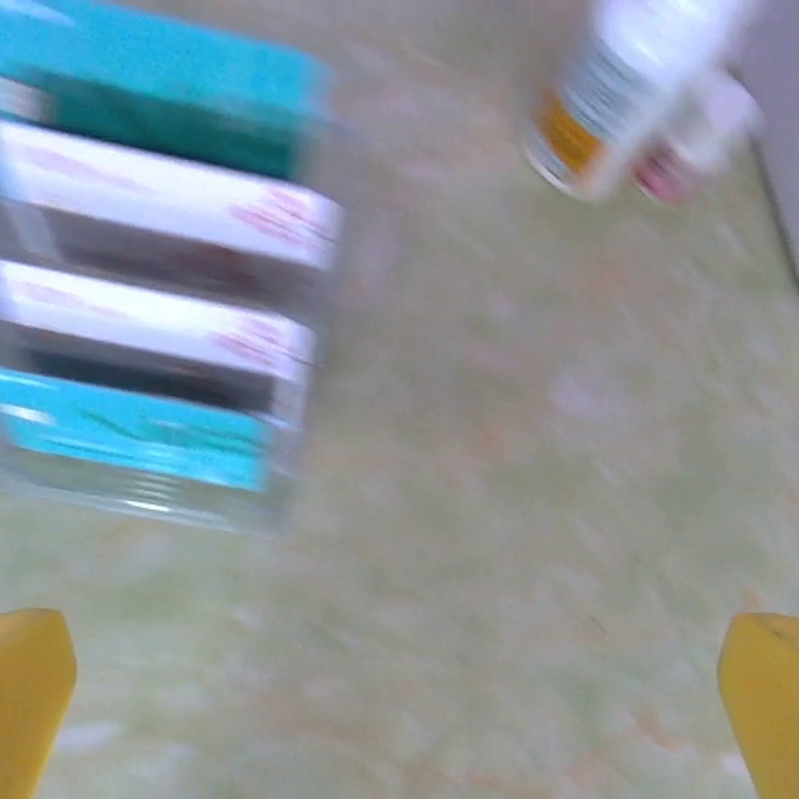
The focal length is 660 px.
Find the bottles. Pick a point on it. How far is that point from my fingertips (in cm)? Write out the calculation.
Where the fingertips would meet: at (395, 603), depth ≈ 9.5 cm
Bottles: at (636, 90), depth ≈ 23.3 cm
Forward = object depth - fingertip depth = 23.3 - 9.5 = 13.8 cm
Right of the fingertips ≈ 8.8 cm
Down from the fingertips ≈ -14.0 cm
Straight-line distance = sqrt(forward^2 + right^2 + down^2) = sqrt(13.8^2 + 8.8^2 + (-14.0)^2) = 21.5 cm
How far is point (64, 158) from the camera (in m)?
0.16
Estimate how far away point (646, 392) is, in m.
0.28
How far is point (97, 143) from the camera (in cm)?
16.1
